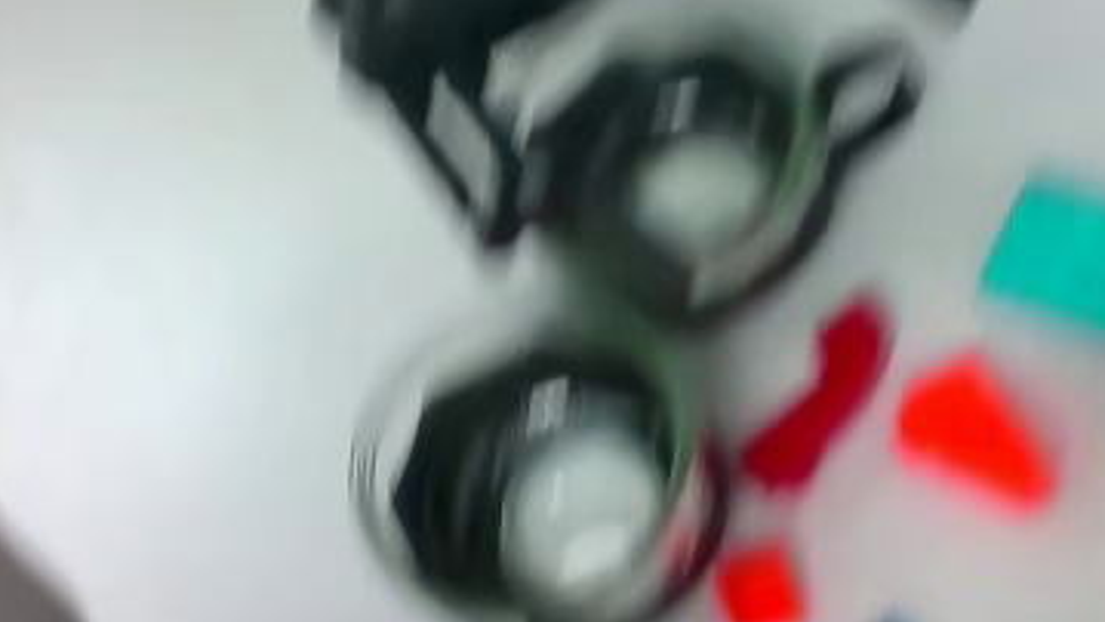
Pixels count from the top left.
After the wrist spins the camera 360 degrees about its viewing axis, where does the teal block seen at <1075, 244> appear, right or left?
right
After a pan to centre the teal block seen at <1075, 244> that stops halfway, on which side of centre does the teal block seen at <1075, 244> remain, right or left?
right
To centre the red block seen at <958, 426> in the next shot, should the wrist yaw left or right?
right
